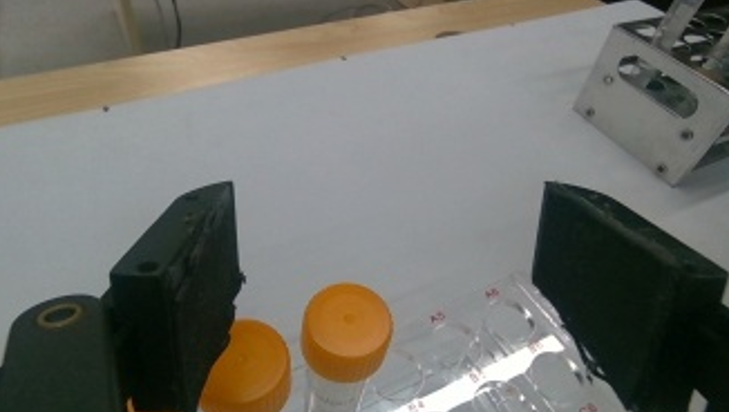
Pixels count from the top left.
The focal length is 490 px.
Q: the spot at x=320, y=343 or the spot at x=5, y=75 nearer to camera
A: The spot at x=320, y=343.
Q: The spot at x=401, y=236 from the spot at x=320, y=343, distance?
A: 18.9 centimetres.
Q: Work out how far the spot at x=303, y=292 is from the spot at x=338, y=303.
A: 14.8 centimetres.
Q: The spot at x=401, y=236 or the spot at x=642, y=72, farther from camera?
A: The spot at x=642, y=72.
Q: Please report the distance between the lens and the spot at x=180, y=247.
A: 7.0 centimetres.
